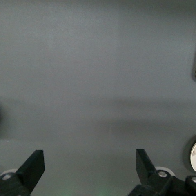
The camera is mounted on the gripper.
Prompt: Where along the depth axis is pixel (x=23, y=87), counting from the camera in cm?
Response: 54.3

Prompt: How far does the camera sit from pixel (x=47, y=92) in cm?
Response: 54.6

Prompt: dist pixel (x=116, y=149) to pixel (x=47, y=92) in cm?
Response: 32.7

